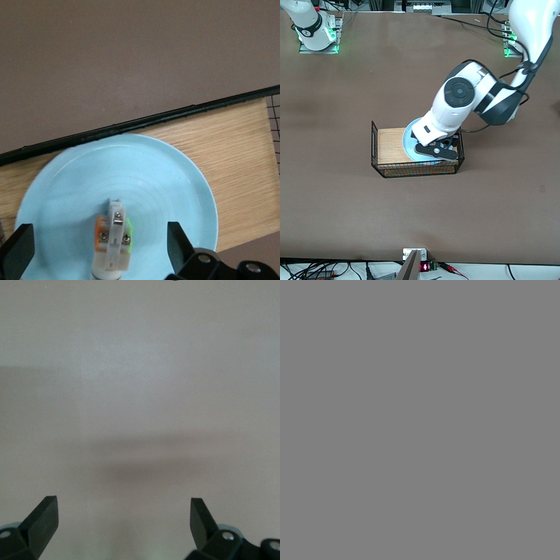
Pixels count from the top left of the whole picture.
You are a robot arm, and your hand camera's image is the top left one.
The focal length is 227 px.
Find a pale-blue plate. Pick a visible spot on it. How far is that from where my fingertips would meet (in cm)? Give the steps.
Where the fingertips would meet: at (102, 227), depth ~ 16.4 cm
Pale-blue plate: at (161, 174), depth ~ 22.1 cm
Ahead = object depth - fingertip depth = 22.1 - 16.4 = 5.7 cm
Right of the fingertips ~ 5.4 cm
Down from the fingertips ~ -3.1 cm
Total distance = sqrt(ahead**2 + right**2 + down**2) = sqrt(5.7**2 + 5.4**2 + (-3.1)**2) = 8.4 cm
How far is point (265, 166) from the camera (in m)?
0.25
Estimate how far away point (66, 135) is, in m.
0.37
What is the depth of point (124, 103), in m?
0.38
